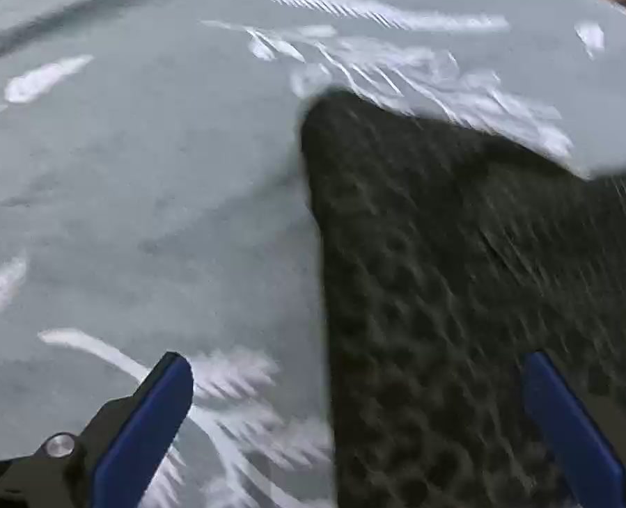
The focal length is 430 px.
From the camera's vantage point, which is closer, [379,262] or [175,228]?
[379,262]

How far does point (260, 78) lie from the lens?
282mm

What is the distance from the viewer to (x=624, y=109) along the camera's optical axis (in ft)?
1.140

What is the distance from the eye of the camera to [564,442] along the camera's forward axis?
0.256 ft

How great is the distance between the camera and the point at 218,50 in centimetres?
29.7

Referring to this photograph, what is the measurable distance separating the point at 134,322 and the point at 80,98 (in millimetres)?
174

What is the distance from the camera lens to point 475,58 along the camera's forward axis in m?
0.349

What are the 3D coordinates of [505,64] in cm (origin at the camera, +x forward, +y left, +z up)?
(35.2, -18.2, 18.3)

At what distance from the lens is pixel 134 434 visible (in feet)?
0.262

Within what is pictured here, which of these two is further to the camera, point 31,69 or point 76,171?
point 31,69

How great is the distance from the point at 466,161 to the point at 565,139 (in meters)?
0.174

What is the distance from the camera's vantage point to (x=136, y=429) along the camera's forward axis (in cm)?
8.1

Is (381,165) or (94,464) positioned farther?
(381,165)

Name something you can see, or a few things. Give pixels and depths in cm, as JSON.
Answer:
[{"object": "grey-green leaf-print bedspread", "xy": [87, 191], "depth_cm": 20.6}, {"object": "dark folded pants", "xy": [505, 294], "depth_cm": 15.1}]

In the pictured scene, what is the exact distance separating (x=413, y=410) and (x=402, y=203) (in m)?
0.080

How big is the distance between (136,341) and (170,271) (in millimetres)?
37

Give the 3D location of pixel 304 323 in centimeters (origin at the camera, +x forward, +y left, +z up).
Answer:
(18.4, 0.4, -3.0)

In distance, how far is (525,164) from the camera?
0.693 feet
